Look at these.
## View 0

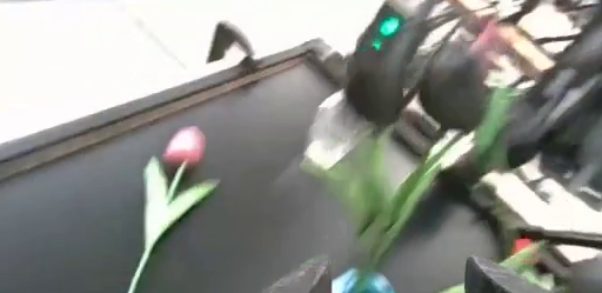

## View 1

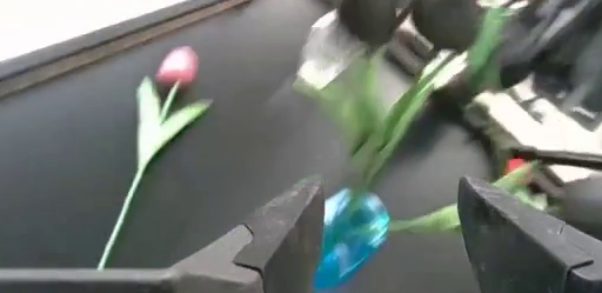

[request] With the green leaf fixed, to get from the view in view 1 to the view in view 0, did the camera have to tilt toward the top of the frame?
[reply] yes
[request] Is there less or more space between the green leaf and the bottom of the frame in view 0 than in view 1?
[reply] less
